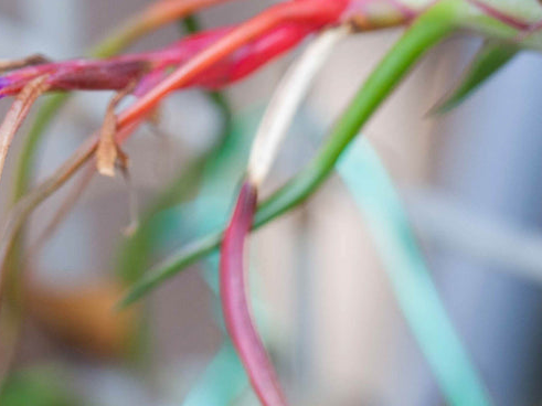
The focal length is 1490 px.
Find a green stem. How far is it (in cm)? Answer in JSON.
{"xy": [332, 139], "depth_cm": 20.8}
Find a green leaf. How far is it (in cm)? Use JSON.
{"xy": [477, 74], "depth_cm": 21.3}
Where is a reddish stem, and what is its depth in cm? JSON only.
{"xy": [232, 44], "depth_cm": 20.8}
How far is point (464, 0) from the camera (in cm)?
20.7
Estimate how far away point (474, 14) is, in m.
0.207
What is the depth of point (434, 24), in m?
0.209
